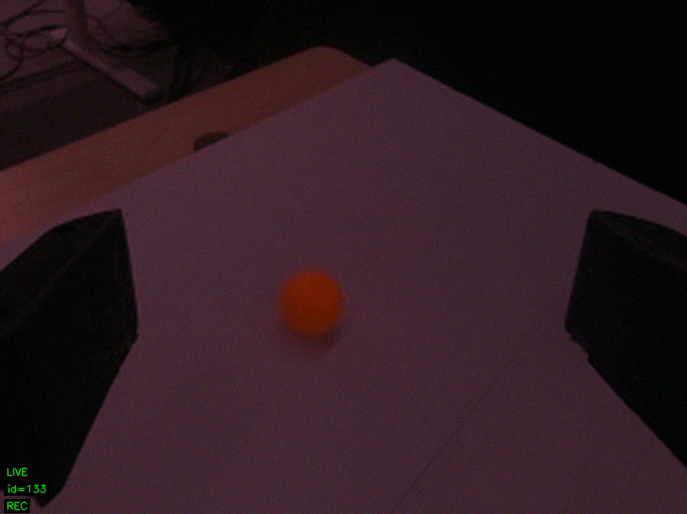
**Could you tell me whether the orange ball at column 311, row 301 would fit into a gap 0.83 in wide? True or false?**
False.

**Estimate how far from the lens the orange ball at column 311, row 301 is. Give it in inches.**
~13.0 in.

